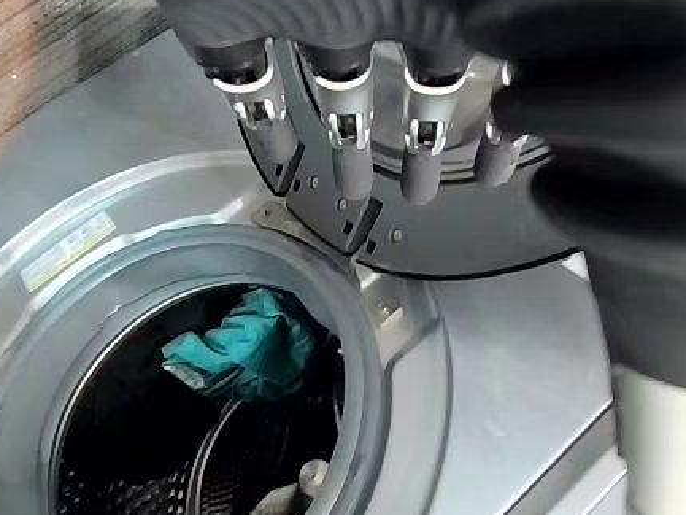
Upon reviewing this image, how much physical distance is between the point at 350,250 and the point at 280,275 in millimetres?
99

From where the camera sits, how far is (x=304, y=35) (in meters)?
0.09

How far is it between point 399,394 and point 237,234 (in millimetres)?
200

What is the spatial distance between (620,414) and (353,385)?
260mm

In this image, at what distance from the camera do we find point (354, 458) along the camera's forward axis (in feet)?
0.95

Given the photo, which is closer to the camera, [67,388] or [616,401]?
[616,401]

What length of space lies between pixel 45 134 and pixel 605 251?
0.57 metres

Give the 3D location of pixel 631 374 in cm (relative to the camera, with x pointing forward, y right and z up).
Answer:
(6.0, 3.7, -1.5)

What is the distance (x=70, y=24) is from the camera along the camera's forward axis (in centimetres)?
54.6

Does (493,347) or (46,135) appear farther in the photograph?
(46,135)

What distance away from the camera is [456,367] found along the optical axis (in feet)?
0.98

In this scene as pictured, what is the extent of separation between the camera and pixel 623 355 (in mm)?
60

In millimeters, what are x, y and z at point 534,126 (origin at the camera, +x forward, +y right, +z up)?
(61, 24, 16)

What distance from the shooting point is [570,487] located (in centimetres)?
24.9

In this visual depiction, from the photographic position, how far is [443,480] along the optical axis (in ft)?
0.88

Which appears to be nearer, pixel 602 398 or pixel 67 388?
pixel 602 398

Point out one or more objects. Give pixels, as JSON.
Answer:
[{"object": "teal cloth", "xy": [243, 348]}]

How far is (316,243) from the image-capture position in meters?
0.38
